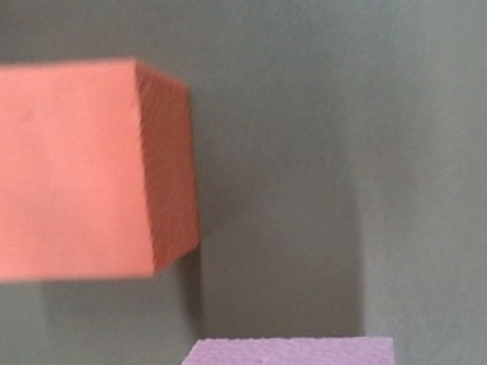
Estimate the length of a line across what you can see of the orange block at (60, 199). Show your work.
Real size ≈ 6.0 cm
Opposite edges: (54, 64), (65, 278)
Apparent size = √((65 − 54)² + (278 − 64)²) = 214 px
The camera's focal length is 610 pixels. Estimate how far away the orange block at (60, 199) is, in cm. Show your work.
Distance = focal length × real size ÷ apparent size = 610 × 6.0 ÷ 214 = 17.1 cm
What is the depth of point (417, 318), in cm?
23.5
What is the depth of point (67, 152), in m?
0.169
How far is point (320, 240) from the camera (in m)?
0.231
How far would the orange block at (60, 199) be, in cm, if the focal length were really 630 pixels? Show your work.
Distance = focal length × real size ÷ apparent size = 630 × 6.0 ÷ 214 = 17.7 cm
